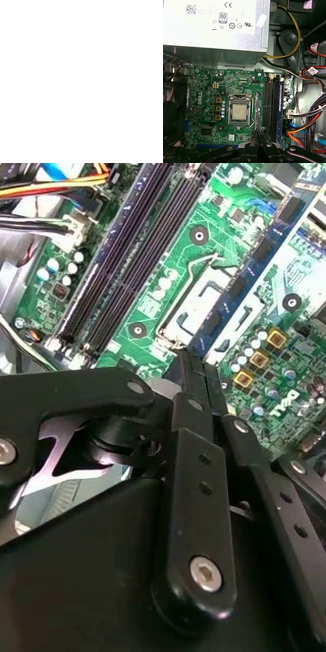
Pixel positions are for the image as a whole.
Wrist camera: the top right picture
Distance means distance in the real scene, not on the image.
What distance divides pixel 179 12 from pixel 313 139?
277 mm

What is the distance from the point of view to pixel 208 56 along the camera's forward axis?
0.656ft

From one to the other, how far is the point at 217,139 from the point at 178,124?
9.6 cm

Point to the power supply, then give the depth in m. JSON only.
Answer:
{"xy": [209, 30], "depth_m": 0.147}

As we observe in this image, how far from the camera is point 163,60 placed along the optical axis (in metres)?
0.211

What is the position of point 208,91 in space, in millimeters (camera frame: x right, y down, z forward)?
(-75, 20, 284)

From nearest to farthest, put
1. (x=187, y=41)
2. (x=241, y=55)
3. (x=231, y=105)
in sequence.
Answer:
(x=187, y=41) → (x=241, y=55) → (x=231, y=105)

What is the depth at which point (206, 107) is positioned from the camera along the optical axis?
280mm

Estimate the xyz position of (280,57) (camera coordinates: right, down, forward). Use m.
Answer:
(0.074, -0.048, 0.271)

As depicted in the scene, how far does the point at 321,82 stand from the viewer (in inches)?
10.59

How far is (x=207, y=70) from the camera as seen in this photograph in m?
0.286

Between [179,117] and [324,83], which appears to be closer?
[179,117]

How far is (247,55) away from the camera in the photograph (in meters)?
0.173

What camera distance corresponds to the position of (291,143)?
0.290m

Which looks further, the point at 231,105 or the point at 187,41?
the point at 231,105

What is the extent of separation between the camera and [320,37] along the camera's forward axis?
233 millimetres

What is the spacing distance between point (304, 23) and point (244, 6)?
18.0 cm

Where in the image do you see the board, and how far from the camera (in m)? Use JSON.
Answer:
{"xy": [243, 78], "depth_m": 0.290}

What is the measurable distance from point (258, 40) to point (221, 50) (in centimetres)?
4.4
